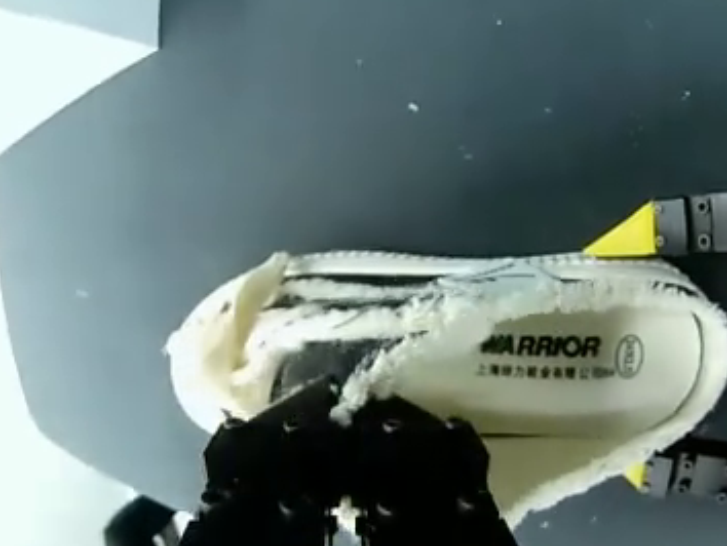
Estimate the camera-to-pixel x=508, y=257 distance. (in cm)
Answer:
About 19.2 cm.
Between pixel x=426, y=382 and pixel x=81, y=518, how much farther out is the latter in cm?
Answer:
About 100.4 cm.
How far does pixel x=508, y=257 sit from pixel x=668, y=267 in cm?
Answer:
About 7.5 cm.
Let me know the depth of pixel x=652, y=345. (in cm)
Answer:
About 14.7 cm.
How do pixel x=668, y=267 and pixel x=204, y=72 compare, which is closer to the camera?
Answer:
Pixel x=668, y=267.
